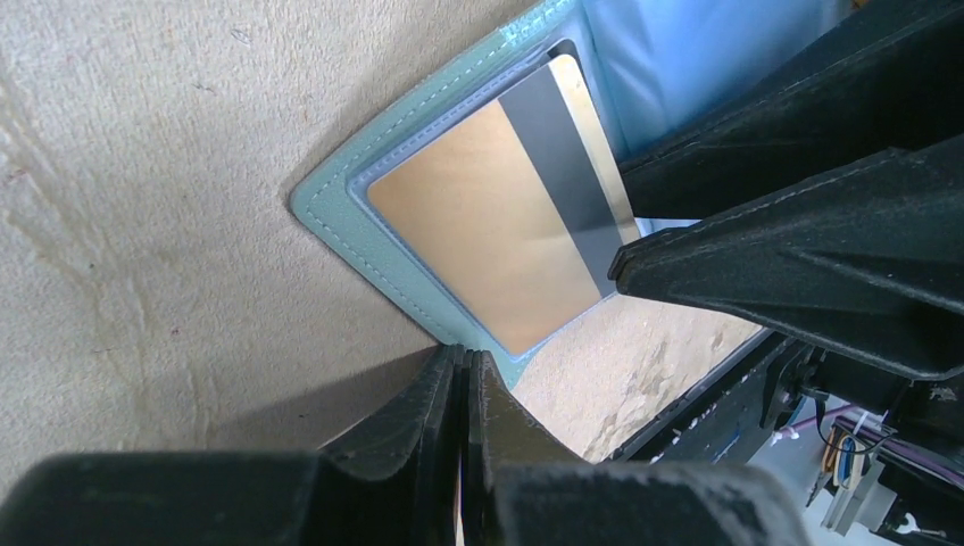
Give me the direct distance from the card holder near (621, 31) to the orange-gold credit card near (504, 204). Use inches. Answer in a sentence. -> A straight line from the card holder near (621, 31) to the orange-gold credit card near (504, 204) would be 2.1 in long.
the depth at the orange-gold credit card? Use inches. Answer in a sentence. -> The range from the camera to the orange-gold credit card is 5.1 in.
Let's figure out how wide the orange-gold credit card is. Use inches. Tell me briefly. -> The orange-gold credit card has a width of 2.3 in.
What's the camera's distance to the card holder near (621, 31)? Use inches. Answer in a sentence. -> Measured from the camera, the card holder near (621, 31) is 4.8 in away.
